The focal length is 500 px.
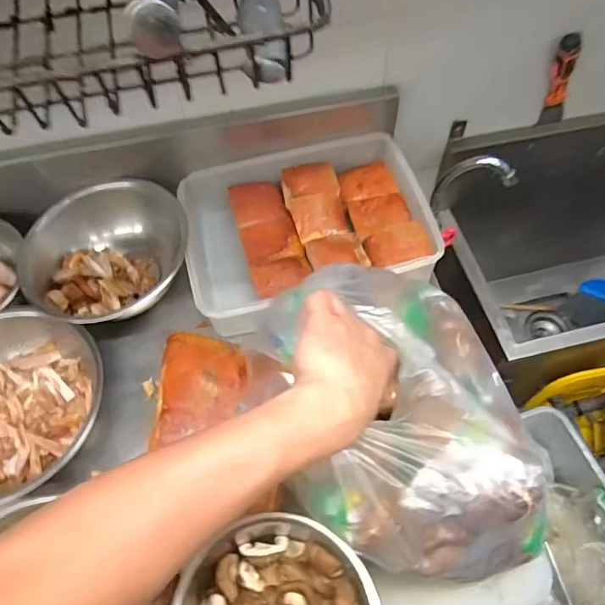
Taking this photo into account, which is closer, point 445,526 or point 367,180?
point 445,526

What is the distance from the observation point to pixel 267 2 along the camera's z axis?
0.366 metres

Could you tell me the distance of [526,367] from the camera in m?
1.186

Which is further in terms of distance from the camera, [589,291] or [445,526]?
[589,291]

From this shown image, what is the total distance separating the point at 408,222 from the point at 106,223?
1.488ft

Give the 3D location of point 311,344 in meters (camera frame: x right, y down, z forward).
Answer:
(0.007, 0.032, 0.384)

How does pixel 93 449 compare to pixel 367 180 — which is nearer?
pixel 93 449

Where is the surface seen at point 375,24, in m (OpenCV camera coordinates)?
(0.103, -0.389, 0.701)

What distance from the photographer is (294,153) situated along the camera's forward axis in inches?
30.93

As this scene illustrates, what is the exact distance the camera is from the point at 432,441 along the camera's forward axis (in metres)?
0.443

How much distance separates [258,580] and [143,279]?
447 mm

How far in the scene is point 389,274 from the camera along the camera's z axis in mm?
570

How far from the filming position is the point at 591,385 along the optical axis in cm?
115.8

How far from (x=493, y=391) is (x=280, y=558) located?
0.277 m

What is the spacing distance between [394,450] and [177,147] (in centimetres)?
57.7

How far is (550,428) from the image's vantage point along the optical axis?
1019 millimetres

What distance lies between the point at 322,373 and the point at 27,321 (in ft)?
1.771

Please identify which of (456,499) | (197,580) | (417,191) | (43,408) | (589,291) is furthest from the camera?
(589,291)

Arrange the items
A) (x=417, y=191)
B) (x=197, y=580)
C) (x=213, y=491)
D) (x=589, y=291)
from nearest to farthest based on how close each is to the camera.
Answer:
1. (x=213, y=491)
2. (x=197, y=580)
3. (x=417, y=191)
4. (x=589, y=291)

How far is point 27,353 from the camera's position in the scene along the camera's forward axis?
0.707 metres

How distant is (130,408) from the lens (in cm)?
70.9

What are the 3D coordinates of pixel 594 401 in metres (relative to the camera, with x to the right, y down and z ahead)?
(0.680, 0.230, 1.157)

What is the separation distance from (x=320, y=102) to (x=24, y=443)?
24.82 inches
